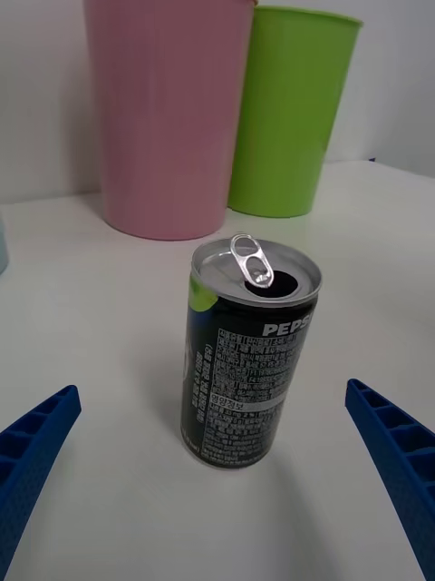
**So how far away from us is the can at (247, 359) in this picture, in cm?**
roughly 13.7 centimeters

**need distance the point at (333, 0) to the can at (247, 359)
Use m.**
roughly 0.658 meters

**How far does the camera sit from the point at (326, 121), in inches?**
roughly 16.8 inches

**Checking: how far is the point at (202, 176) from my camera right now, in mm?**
roughly 361 millimeters

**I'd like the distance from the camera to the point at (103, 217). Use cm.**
roughly 42.7 centimeters

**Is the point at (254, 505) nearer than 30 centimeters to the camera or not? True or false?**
true

